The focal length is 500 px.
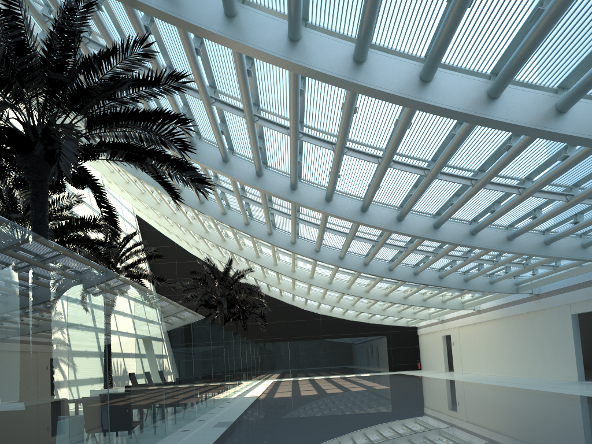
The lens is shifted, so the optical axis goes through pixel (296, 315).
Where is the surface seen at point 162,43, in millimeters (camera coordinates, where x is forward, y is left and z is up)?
(9401, 2485, 5076)

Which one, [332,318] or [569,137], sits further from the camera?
[332,318]

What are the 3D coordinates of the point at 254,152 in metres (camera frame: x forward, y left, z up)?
(11.58, 0.95, 3.76)

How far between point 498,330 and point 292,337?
57.0 ft

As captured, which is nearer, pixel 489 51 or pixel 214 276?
pixel 489 51

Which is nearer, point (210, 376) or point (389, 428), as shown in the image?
point (389, 428)

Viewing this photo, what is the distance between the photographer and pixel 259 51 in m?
6.99

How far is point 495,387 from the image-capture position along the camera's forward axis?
17.0m

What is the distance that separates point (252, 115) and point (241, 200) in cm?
656

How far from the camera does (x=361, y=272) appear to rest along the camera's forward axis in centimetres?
1902

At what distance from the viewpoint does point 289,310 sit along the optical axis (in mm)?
37745

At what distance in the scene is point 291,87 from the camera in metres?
8.19

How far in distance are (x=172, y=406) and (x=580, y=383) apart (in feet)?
43.3

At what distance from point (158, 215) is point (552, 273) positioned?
23.0m

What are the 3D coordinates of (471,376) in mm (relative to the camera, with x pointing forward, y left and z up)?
(24089, -8386, -2908)

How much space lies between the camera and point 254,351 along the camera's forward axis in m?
32.3

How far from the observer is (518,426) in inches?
330

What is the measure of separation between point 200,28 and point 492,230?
8.91 meters

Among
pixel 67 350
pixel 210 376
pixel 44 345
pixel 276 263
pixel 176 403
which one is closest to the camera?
pixel 44 345

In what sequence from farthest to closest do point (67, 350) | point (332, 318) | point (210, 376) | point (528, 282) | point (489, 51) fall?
1. point (332, 318)
2. point (528, 282)
3. point (210, 376)
4. point (489, 51)
5. point (67, 350)

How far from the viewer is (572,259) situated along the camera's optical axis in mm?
13025

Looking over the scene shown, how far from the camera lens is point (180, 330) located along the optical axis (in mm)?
11068

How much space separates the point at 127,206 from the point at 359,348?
19.6 metres
